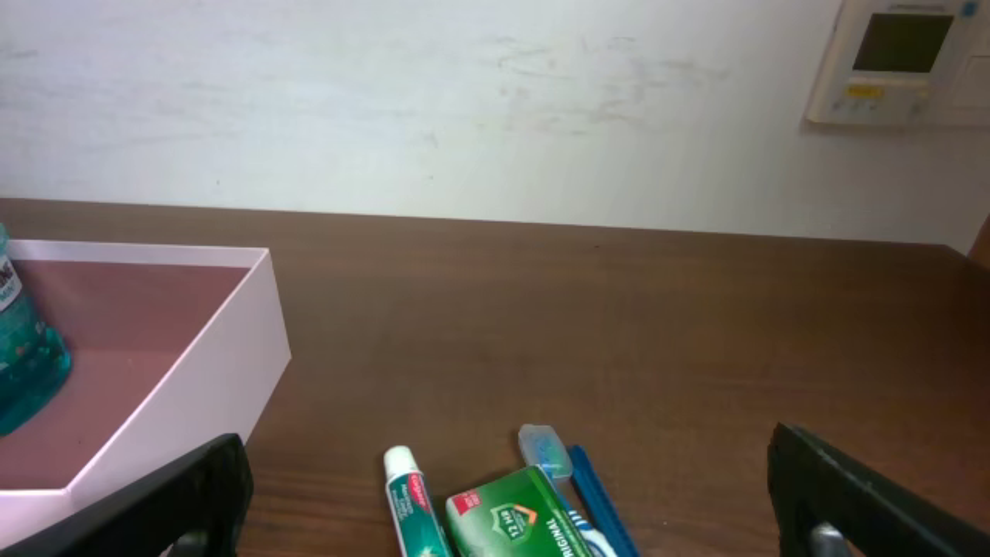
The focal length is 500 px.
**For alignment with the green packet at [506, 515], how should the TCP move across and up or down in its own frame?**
0.7 cm to the right and 13.4 cm down

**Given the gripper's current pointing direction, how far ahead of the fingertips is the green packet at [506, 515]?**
10.0 cm

